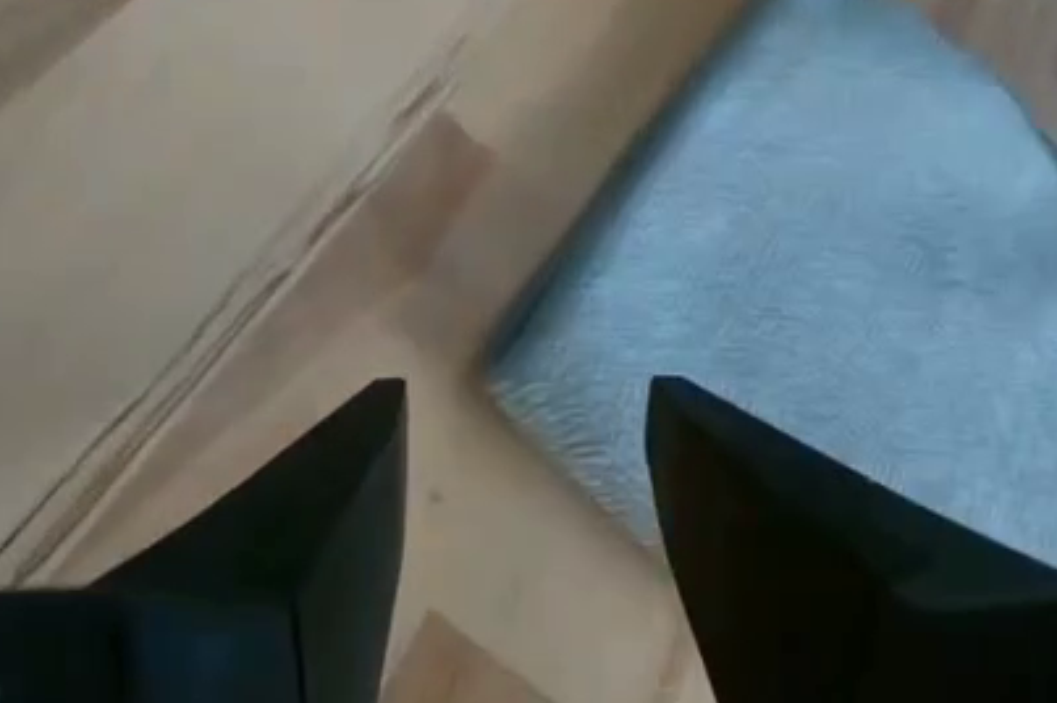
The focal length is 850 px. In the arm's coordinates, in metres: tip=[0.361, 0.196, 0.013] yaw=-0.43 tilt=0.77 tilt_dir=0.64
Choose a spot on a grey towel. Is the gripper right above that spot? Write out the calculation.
Grey towel: pixel (848, 253)
Going straight down, the gripper lands at: (461, 429)
Error right in the picture ~ 0.089 m
Error up in the picture ~ 0.041 m
Picture right, in the arm's axes = (cos(yaw), sin(yaw)) = (cos(-0.43), sin(-0.43)) = (0.909, -0.417)
Picture up, in the arm's axes = (-sin(yaw), cos(yaw)) = (0.417, 0.909)
Move = error right * picture right + error up * picture up = 0.089 * (0.909, -0.417) + 0.041 * (0.417, 0.909) = (0.098, 0.000) m
New position = tip + move = (0.361, 0.196) + (0.098, 0.000) = (0.459, 0.196) m
Distance to move = sqrt(0.098**2 + 0.000**2) = 0.098 m
Lined up (within 0.02 m)? 0.098 >= 0.02, so no
